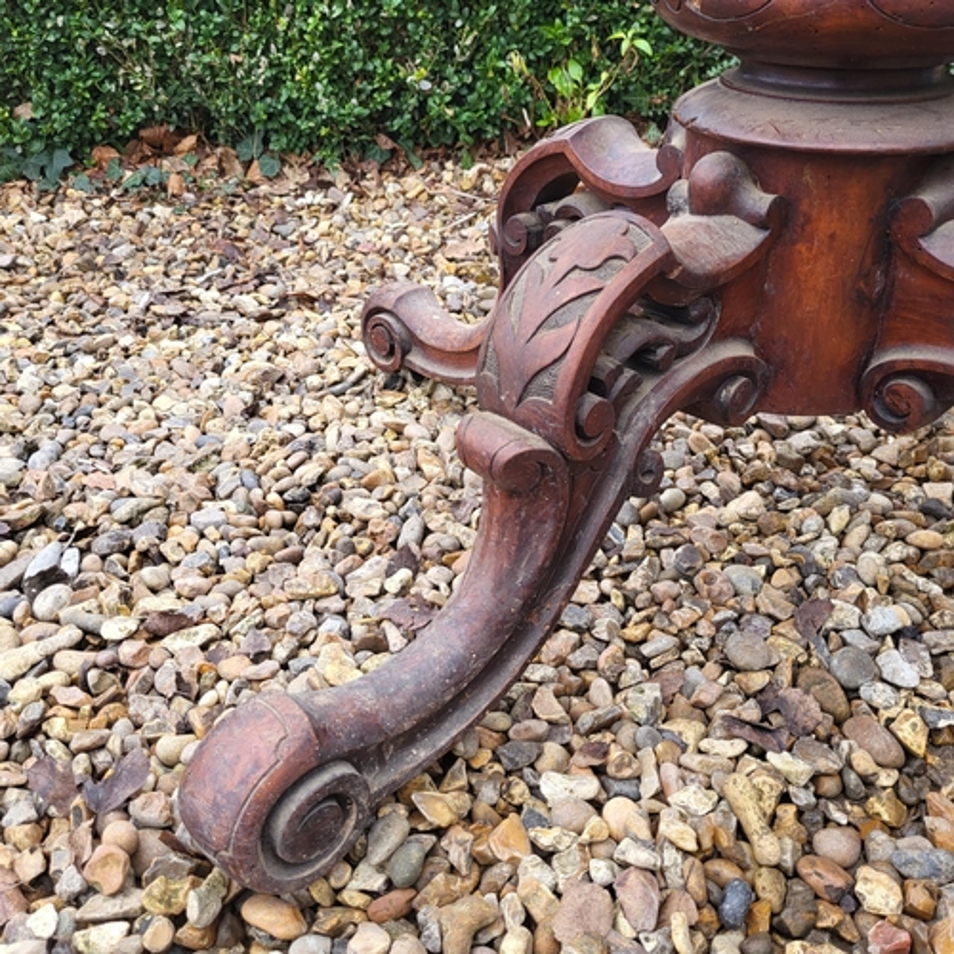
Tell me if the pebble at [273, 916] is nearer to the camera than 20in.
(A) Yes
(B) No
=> (B) No
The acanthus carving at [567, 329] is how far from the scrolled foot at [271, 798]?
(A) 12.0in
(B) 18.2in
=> (A) 12.0in
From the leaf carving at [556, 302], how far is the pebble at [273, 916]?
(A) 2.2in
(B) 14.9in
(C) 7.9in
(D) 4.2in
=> (B) 14.9in
